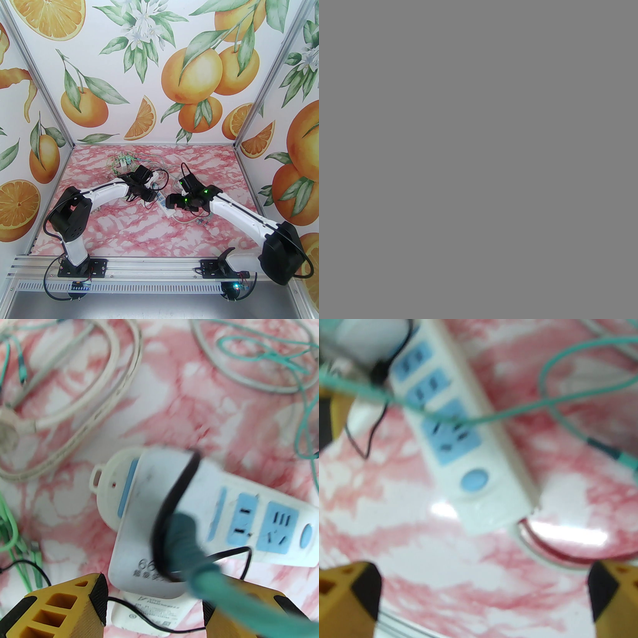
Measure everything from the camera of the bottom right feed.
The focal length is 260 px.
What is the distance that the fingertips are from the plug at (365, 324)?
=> 14.9 centimeters
